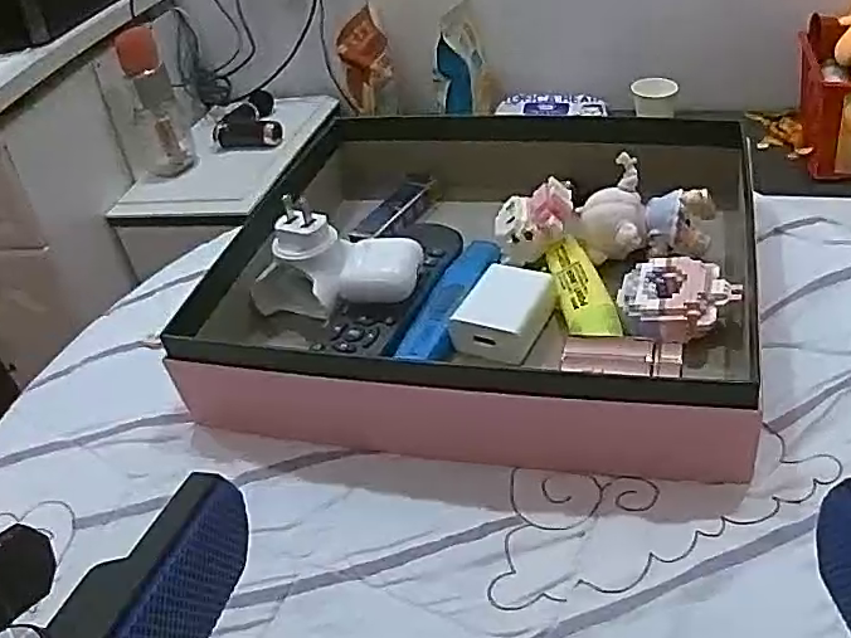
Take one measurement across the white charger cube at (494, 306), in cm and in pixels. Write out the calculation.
Real size ~ 4.3 cm
Edges: (468, 292), (539, 332)
Size in the image = sqrt((539 - 468)**2 + (332 - 292)**2) = 81 px
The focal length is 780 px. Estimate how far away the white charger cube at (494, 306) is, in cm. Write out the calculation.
Depth = focal length * real size / size in the image = 780 * 4.3 / 81 = 41.4 cm
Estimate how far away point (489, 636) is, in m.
0.273
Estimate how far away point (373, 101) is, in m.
1.273
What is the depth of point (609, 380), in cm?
30.0
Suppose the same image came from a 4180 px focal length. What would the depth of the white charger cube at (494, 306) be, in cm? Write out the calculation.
Depth = focal length * real size / size in the image = 4180 * 4.3 / 81 = 221.9 cm
